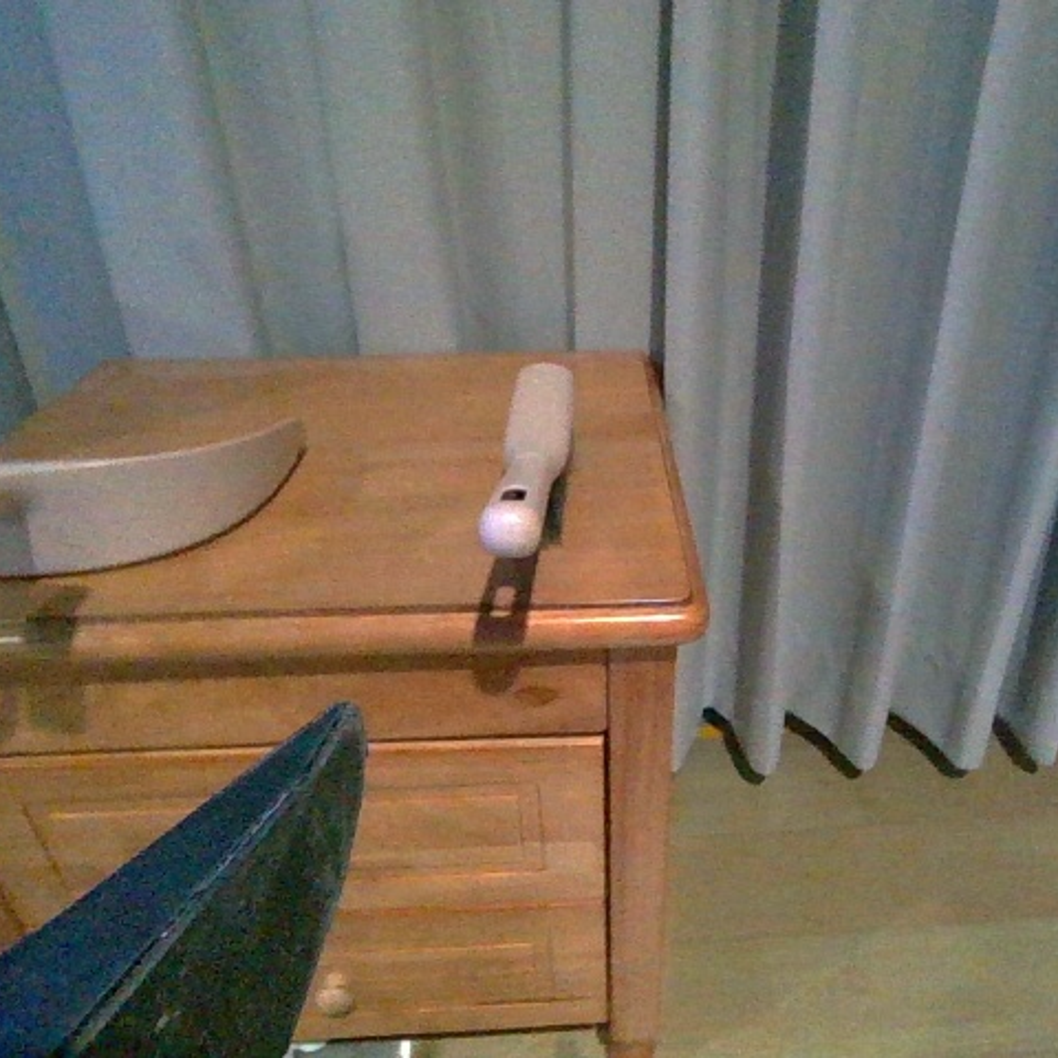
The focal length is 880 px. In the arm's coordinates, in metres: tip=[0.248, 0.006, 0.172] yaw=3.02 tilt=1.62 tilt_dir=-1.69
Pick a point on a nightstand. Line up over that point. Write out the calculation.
Nightstand: at (382, 554)
Going straight down, the gripper lands: below the picture
Gap right in the picture ≈ -0.161 m
Gap up in the picture ≈ 0.360 m
Picture right, in the arm's axes = (cos(yaw), sin(yaw)) = (cos(3.02), sin(3.02)) = (-0.993, 0.121)
Picture up, in the arm's axes = (-sin(yaw), cos(yaw)) = (-0.121, -0.993)
Move = gap right × picture right + gap up × picture up = -0.161 × (-0.993, 0.121) + 0.360 × (-0.121, -0.993) = (0.116, -0.377) m
Target = tip + move = (0.248, 0.006) + (0.116, -0.377) = (0.364, -0.371) m
Length of the move = √(0.116² + (-0.377)²) = 0.394 m
Lined up already (within 0.02 m)? 0.394 ≥ 0.02, so no
